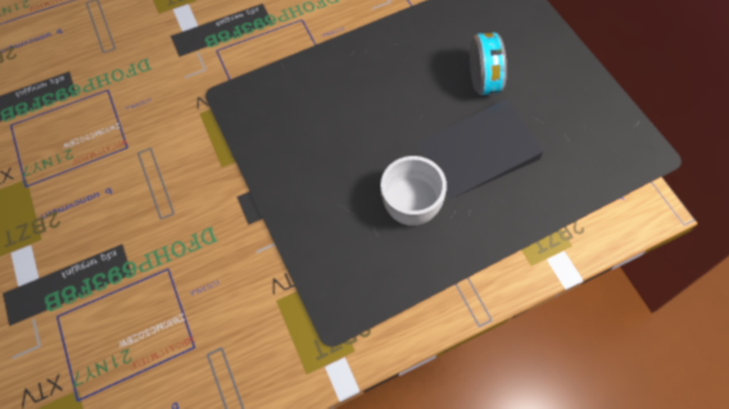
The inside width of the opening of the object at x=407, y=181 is 7.4 centimeters.
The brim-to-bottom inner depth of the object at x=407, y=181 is 4.5 centimeters.
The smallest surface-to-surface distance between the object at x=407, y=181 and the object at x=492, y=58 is 14.0 centimeters.
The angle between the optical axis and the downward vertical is 25 deg.
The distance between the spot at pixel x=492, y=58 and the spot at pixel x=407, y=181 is 20.3 centimeters.
